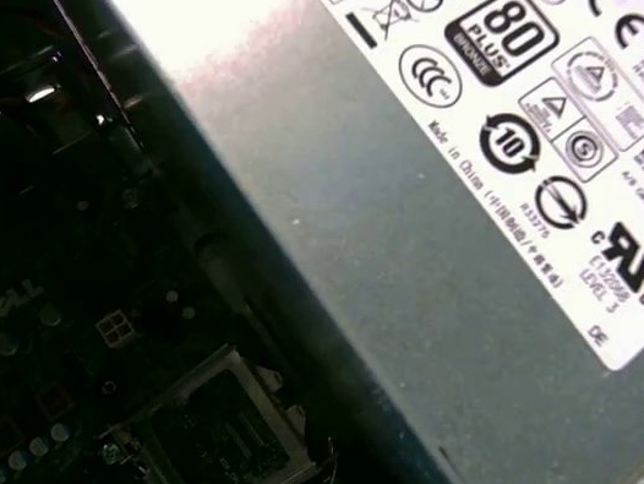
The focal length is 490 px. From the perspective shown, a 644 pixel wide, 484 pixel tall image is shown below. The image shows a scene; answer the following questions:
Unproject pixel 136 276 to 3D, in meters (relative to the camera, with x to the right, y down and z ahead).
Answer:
(-0.069, 0.013, 0.182)

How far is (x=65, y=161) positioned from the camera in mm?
167

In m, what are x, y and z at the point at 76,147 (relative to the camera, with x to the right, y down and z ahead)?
(-0.083, -0.032, 0.166)

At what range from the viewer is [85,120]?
167 mm

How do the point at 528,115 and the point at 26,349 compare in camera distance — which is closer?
the point at 528,115

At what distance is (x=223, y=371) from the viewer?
0.583 ft

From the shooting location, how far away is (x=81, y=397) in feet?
0.55

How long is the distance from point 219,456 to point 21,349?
0.08 m

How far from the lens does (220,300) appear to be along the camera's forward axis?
0.18 m

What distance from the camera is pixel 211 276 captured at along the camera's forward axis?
0.619 ft

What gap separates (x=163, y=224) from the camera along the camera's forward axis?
0.19 meters

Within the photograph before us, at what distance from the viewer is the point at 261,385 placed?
0.18 meters

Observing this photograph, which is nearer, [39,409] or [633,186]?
[633,186]

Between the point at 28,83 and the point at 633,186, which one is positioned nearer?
the point at 633,186

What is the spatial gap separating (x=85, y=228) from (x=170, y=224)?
0.101 ft

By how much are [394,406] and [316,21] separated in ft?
0.13

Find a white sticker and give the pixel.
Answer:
[531,238]

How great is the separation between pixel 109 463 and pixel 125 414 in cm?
1.7
